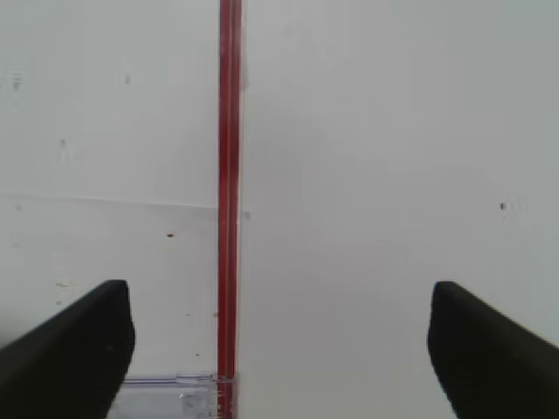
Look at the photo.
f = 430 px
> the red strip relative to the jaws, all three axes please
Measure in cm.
Left by 2.5 cm / up by 5.4 cm / forward by 12.3 cm
